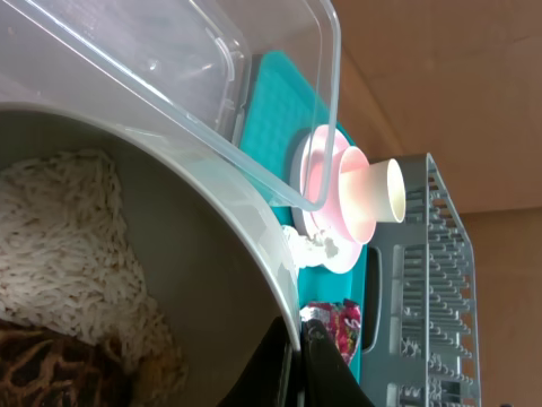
What distance is there between the spot at [531, 173] and the spot at [5, 295]? I need it in centimetres. Tell me briefly. Estimated: 102.2 cm.
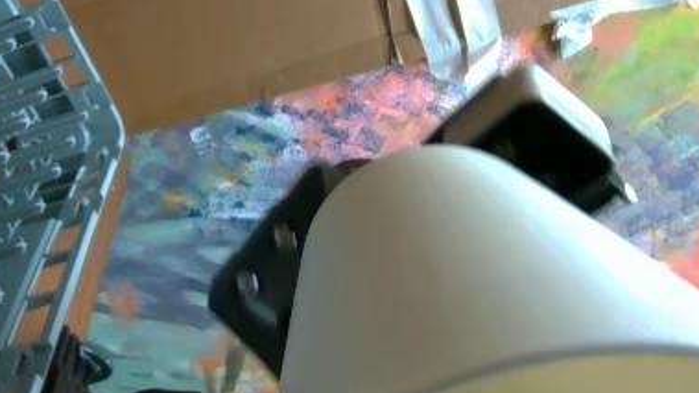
What distance is there between the spot at [434, 224] and the spot at [535, 231]? I need it in centimetres. Tell me briefly. Estimated: 1.5 cm.
